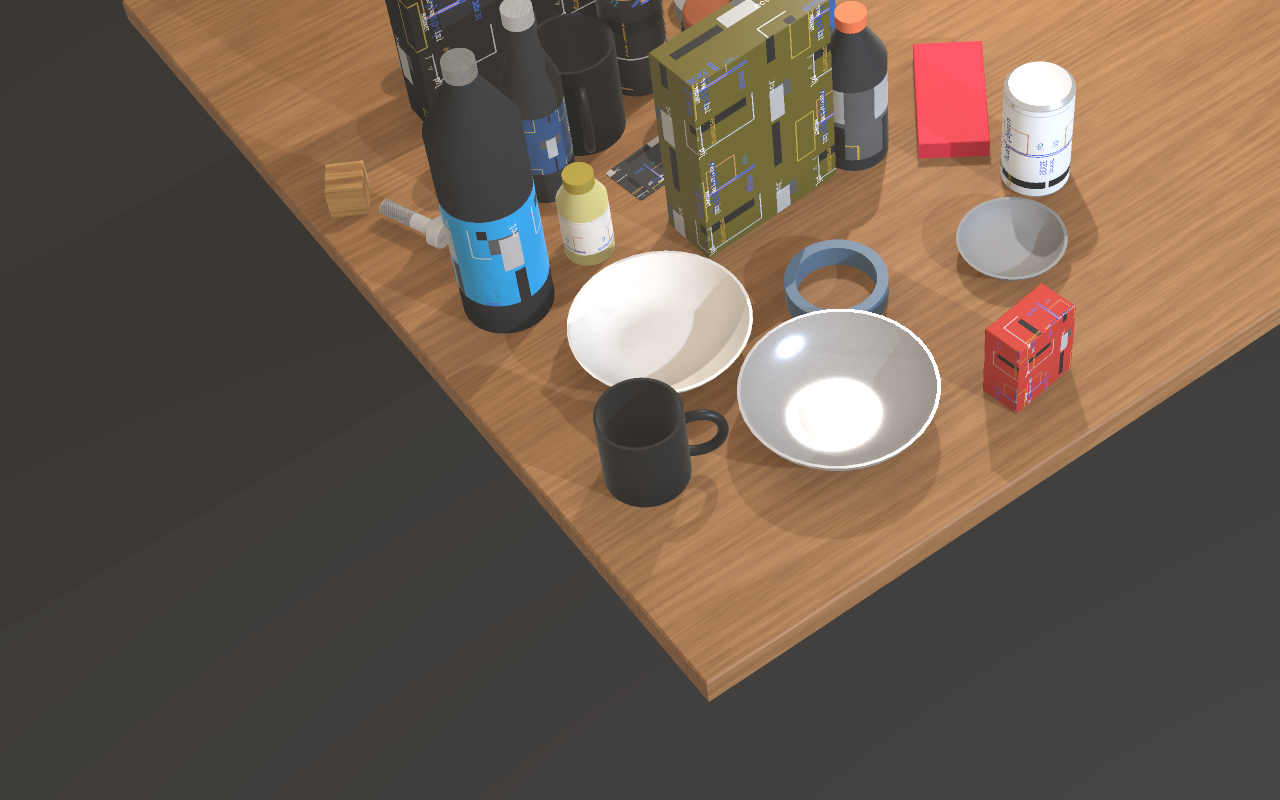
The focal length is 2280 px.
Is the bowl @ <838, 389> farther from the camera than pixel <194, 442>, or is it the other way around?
Pixel <194, 442>.
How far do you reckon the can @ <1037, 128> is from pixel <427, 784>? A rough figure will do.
3 ft.
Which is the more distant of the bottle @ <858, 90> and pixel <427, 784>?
Pixel <427, 784>.
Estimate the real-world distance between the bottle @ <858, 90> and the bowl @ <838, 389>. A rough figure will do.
1 ft.
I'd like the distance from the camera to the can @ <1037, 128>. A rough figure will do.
7 ft.
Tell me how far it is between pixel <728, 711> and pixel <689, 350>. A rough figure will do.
2 ft.
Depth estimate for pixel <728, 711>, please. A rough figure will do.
9 ft.
